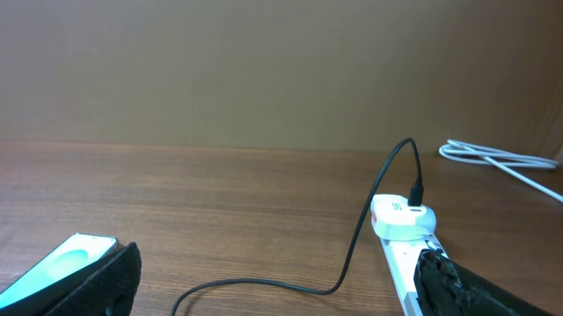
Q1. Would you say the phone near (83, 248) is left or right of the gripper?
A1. left

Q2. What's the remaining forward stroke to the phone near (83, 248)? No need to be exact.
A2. 0.19 m

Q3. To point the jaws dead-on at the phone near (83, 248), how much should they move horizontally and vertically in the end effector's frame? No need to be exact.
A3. left 0.24 m and down 0.17 m

